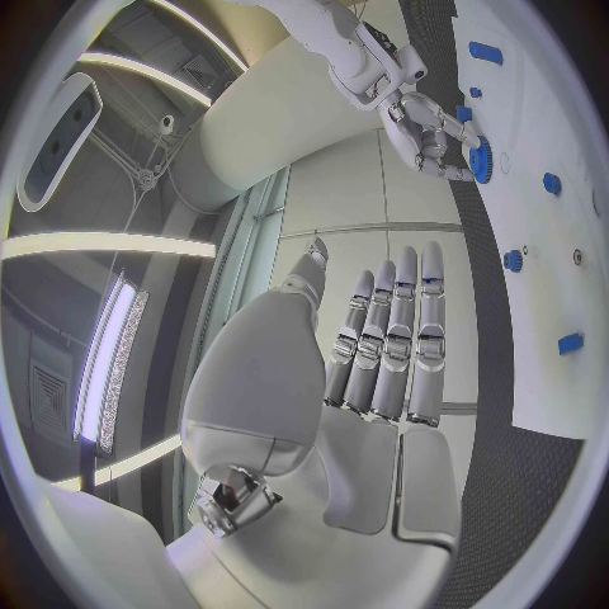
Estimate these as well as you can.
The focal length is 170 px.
Next: point <165, 249> or point <203, 197>, which is closer to the camera?
point <165, 249>
Along the viewing direction, how far away is point <201, 311>, in m? Roughly is fine. Number only.
1.5
Checking: how far is point <227, 198> from my camera right now, in m? Roughly is fine. Number only.
1.6
